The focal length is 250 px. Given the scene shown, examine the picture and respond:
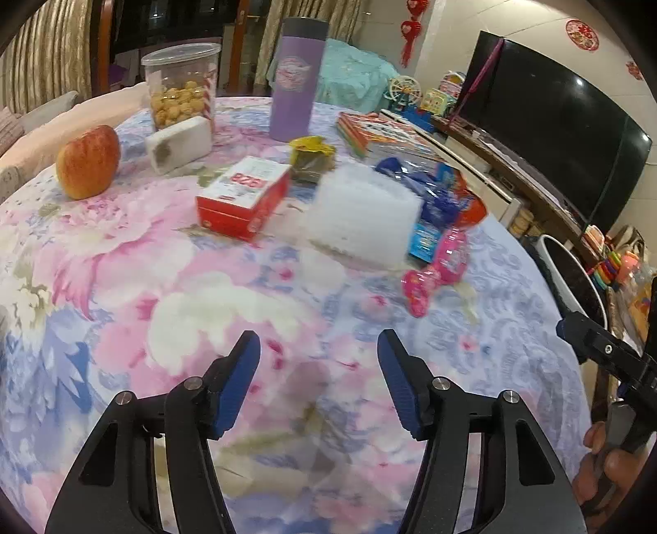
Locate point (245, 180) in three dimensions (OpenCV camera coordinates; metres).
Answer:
(-0.067, -0.071, 0.193)

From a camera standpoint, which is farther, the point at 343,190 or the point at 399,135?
the point at 399,135

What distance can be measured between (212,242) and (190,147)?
15.9 cm

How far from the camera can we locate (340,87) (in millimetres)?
1432

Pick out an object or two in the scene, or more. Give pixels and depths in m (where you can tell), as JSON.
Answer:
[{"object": "black-lined bin", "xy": [576, 284]}, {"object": "snack jar", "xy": [180, 88], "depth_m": 0.211}, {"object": "yellow wrapper", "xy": [312, 158], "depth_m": 0.247}, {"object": "purple tumbler", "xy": [296, 82], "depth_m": 0.274}, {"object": "pink wrapper", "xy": [436, 271], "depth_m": 0.192}, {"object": "white block", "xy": [178, 144], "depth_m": 0.229}]

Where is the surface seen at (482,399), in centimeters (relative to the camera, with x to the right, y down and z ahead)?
(5.4, 4.5, 6.7)

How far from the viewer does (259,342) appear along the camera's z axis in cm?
11.6

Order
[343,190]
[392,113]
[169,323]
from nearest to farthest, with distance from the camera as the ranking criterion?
[169,323] < [343,190] < [392,113]

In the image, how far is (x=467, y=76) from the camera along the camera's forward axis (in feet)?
3.544

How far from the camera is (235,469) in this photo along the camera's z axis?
90mm

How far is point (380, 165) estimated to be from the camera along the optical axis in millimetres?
250

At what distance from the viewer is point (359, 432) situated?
118 millimetres

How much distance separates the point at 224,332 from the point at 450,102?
6.114ft

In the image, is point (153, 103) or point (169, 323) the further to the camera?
point (153, 103)

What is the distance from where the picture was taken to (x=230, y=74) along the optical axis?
1.863 metres

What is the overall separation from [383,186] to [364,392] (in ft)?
0.467

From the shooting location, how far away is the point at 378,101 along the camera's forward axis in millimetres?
1594

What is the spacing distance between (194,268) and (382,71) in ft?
6.619
